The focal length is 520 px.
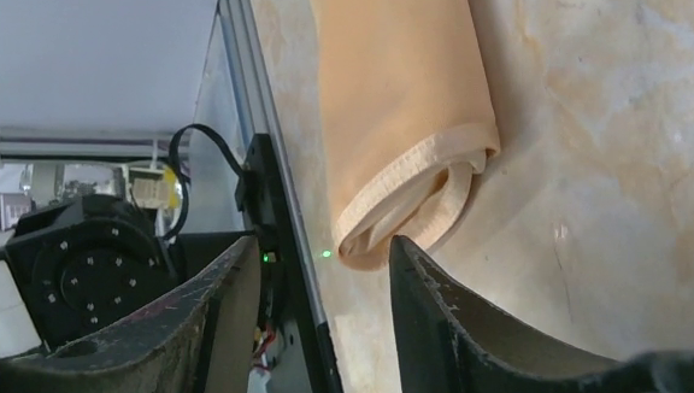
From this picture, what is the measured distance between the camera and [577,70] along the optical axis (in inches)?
5.25

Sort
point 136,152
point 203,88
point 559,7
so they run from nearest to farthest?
1. point 559,7
2. point 203,88
3. point 136,152

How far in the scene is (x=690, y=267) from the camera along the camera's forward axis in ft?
0.360

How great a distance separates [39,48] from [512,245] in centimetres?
52.8

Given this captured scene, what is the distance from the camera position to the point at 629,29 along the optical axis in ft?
0.392

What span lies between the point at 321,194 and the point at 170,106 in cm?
40.2

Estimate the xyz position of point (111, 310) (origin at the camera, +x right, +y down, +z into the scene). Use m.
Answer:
(-0.122, 0.059, 0.270)

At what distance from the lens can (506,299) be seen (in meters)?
0.160

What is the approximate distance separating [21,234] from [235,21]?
0.263 meters

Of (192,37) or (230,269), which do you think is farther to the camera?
(192,37)

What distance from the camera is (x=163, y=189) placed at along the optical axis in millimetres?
730

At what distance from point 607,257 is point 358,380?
0.159 metres

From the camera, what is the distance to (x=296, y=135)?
32.6cm

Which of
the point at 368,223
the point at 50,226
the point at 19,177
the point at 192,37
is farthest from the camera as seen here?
the point at 19,177

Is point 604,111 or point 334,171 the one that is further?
point 334,171

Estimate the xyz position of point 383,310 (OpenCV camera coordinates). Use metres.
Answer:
(0.016, 0.050, 0.231)

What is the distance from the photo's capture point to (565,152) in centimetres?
13.8

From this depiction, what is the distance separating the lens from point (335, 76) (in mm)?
208

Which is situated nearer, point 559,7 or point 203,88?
point 559,7

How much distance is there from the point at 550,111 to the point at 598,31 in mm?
24

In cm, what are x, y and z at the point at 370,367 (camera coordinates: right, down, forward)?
(1.1, 7.8, 24.4)

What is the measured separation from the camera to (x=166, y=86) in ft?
1.954

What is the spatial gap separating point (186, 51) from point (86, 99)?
0.433ft
